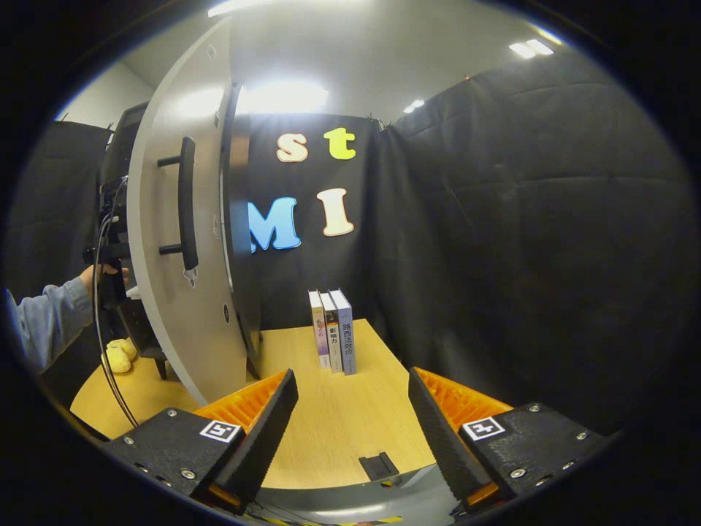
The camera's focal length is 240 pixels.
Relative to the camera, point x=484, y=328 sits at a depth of 10 in.
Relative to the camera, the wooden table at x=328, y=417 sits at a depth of 6 in.
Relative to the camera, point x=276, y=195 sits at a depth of 16 in.
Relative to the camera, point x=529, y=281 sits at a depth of 7 in.
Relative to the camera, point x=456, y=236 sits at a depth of 11 in.
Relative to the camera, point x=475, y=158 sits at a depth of 9 in.
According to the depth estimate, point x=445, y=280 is 12 in from the camera.
